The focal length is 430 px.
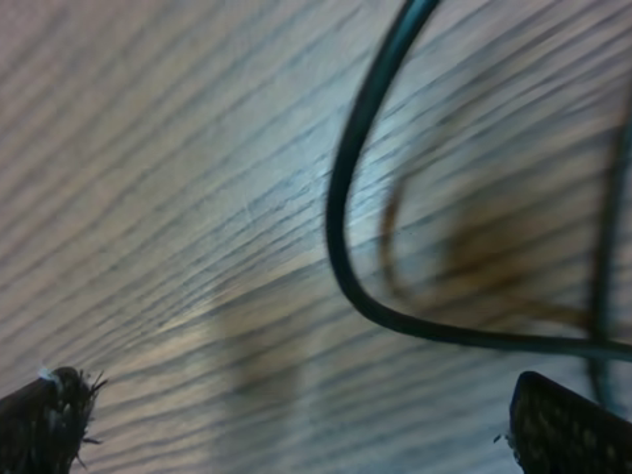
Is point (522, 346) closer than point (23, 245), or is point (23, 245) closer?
point (522, 346)

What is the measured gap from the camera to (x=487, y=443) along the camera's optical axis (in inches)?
5.14

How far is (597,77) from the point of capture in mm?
115

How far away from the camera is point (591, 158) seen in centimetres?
11.7

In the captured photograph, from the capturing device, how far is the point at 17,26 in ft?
0.505

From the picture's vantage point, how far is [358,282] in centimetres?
13.5

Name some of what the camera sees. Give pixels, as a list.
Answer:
- thicker black wire (337, 224)

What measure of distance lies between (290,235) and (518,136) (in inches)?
2.86

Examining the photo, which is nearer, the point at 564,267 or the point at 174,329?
the point at 564,267

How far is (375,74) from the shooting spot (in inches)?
5.00

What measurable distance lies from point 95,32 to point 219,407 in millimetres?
139

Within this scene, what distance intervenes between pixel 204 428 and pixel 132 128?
0.110 meters

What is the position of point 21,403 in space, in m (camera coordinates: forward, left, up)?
(0.073, 0.052, -0.029)

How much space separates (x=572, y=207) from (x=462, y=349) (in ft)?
0.167

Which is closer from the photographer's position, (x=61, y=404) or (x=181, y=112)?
(x=61, y=404)

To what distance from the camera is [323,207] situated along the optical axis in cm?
13.5

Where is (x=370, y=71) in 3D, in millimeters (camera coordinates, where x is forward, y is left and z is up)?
(127, -16, 49)

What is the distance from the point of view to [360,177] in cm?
13.1
